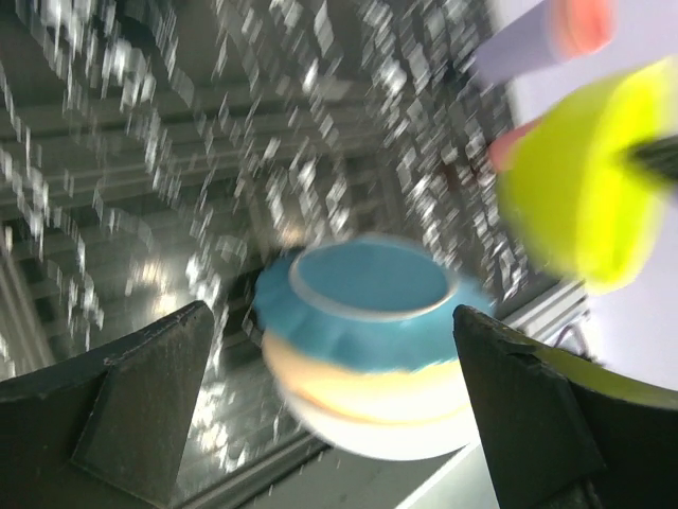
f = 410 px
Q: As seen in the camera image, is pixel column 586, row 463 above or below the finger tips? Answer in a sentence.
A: Pixel column 586, row 463 appears below the finger tips in the camera image.
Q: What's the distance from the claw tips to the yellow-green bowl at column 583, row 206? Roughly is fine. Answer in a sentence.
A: The separation between the fingertips and the yellow-green bowl at column 583, row 206 measures 0.12 m.
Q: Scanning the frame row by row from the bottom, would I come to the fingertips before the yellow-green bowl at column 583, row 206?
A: Yes.
